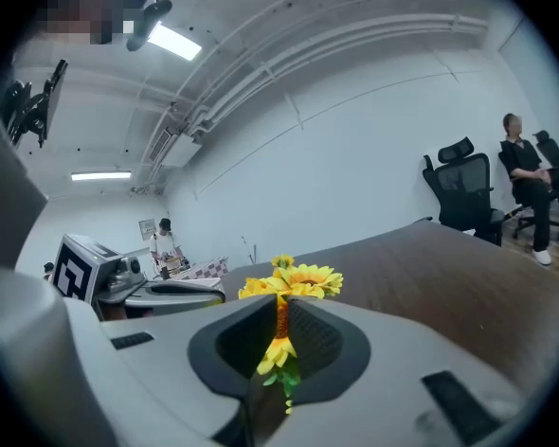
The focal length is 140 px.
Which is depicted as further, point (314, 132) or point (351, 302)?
point (314, 132)

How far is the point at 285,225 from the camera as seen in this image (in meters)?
2.019

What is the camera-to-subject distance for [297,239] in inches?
77.95

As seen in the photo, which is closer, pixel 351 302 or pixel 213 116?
pixel 351 302

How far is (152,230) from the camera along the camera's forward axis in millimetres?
3189

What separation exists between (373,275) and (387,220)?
4.780 ft

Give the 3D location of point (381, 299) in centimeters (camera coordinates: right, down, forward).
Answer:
(21.0, 15.8, 23.6)

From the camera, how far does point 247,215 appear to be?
229.0 centimetres

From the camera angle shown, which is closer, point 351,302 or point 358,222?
point 351,302

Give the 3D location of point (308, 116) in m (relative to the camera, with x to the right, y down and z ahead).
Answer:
(0.371, -1.400, 1.576)

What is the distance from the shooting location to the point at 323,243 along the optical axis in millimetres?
1817

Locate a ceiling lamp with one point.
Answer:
(171, 41)

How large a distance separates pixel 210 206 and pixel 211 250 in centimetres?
94.4

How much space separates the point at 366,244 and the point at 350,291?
31.7 cm

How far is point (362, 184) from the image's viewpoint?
146.5 centimetres

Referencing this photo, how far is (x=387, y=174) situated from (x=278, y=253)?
1800mm

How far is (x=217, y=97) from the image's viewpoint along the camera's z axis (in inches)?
71.13

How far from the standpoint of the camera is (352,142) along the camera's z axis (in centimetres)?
141.3
